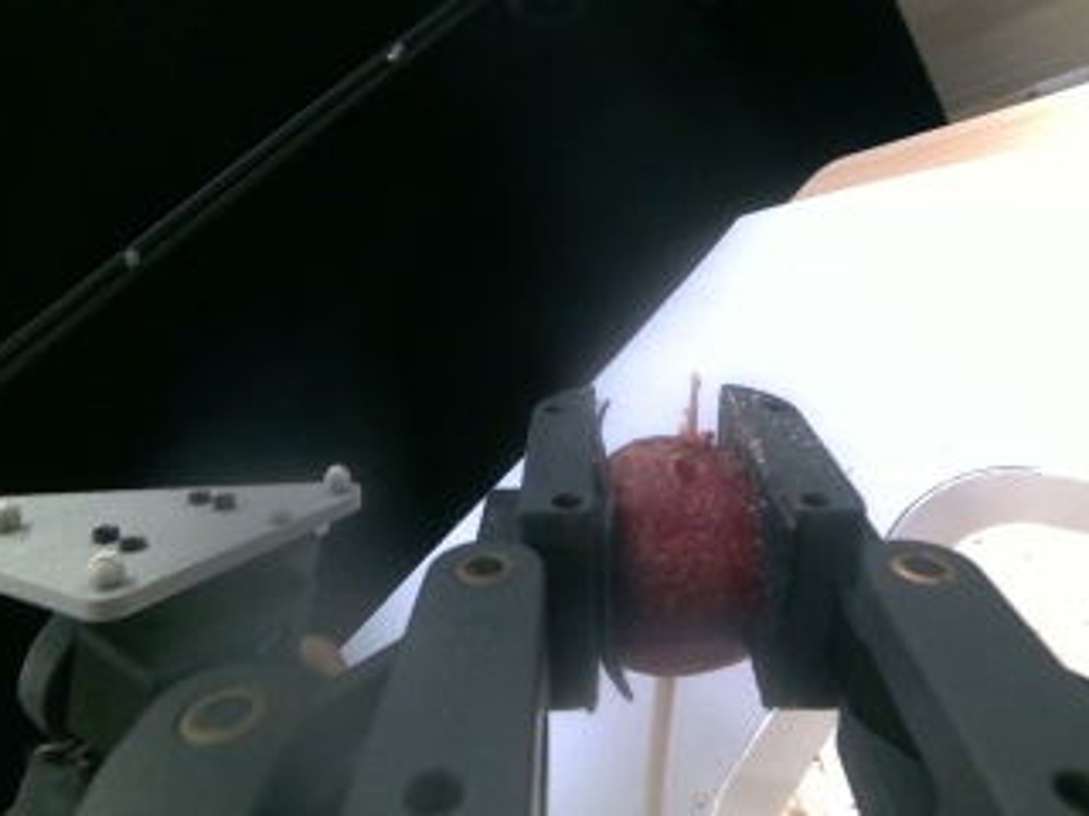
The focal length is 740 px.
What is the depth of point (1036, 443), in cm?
24.7
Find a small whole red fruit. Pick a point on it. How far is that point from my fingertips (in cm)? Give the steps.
Where the fingertips would meet: pixel (650, 450), depth ≈ 11.2 cm
Small whole red fruit: pixel (685, 521), depth ≈ 8.8 cm
Ahead = object depth − fingertip depth = 8.8 − 11.2 = -2.4 cm
Right of the fingertips ≈ 0.2 cm
Down from the fingertips ≈ 0.7 cm
Total distance = √(ahead² + right² + down²) = √((-2.4)² + 0.2² + 0.7²) = 2.5 cm
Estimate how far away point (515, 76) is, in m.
1.295
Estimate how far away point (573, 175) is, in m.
1.344
